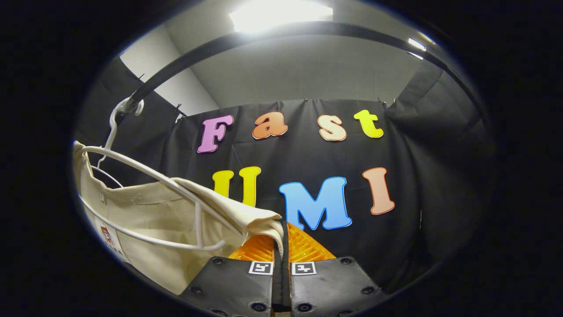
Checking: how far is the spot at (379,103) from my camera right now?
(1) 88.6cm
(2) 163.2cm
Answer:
1
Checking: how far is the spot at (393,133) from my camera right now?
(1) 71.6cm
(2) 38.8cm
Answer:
1
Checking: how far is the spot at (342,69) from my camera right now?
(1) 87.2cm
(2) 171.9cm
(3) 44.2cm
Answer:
2
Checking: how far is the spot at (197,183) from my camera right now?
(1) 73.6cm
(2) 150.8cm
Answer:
1
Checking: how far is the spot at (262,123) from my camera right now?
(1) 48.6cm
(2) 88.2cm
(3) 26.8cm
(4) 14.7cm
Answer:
2
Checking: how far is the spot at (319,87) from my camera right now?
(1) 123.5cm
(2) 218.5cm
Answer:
2
